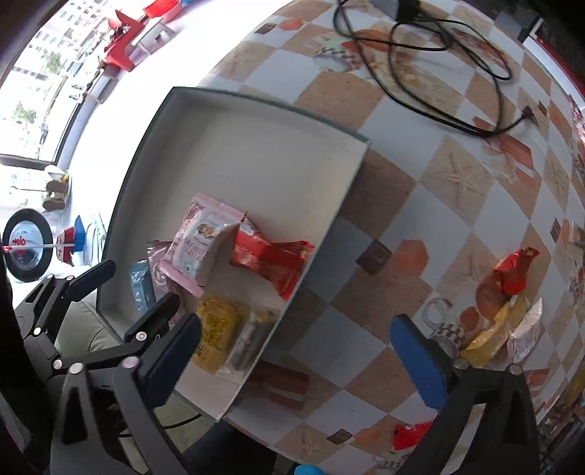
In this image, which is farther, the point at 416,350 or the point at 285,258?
the point at 285,258

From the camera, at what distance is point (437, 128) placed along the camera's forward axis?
15.1 cm

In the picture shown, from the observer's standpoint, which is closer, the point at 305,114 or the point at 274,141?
the point at 305,114

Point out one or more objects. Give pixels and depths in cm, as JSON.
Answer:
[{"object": "counter", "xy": [457, 175], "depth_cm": 15.0}]

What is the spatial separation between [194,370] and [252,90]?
29.9 cm

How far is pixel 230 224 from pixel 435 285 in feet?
0.58

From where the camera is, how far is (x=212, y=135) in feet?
0.62

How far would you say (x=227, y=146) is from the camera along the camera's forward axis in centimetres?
18.8

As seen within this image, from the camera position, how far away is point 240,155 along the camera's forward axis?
0.609 ft

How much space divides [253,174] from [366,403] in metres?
0.24

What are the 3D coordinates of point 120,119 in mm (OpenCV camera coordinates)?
(-265, -199, 227)

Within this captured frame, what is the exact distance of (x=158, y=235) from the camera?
0.676 ft

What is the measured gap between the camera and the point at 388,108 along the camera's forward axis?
15.9 centimetres

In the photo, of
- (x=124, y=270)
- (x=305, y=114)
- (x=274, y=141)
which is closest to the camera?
(x=305, y=114)

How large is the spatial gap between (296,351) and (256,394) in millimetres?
74

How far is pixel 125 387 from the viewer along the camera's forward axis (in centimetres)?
4.6

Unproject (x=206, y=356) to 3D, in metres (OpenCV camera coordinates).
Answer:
(-0.082, 0.100, 0.183)

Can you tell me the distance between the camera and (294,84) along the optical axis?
6.89 inches
